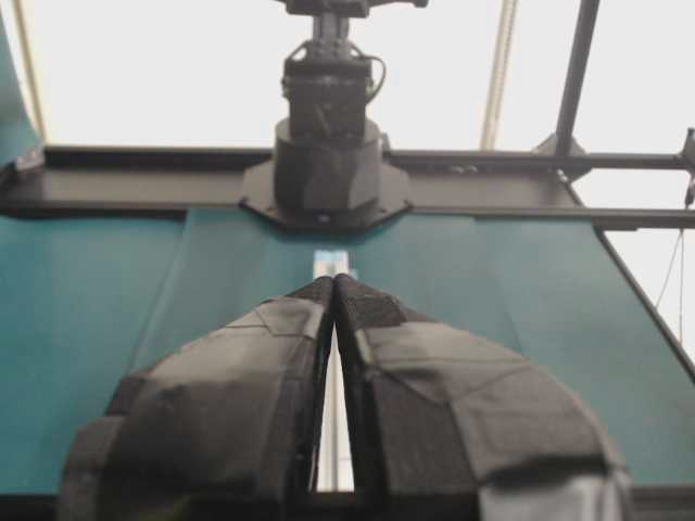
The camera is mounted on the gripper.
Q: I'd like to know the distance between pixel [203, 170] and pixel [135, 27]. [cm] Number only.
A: 75.9
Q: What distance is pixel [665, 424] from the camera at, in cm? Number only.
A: 47.2
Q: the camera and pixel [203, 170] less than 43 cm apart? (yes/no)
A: No.
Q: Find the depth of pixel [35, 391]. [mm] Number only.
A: 492
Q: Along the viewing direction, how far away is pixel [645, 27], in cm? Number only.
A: 141.9
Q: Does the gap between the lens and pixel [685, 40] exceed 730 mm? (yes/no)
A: Yes.
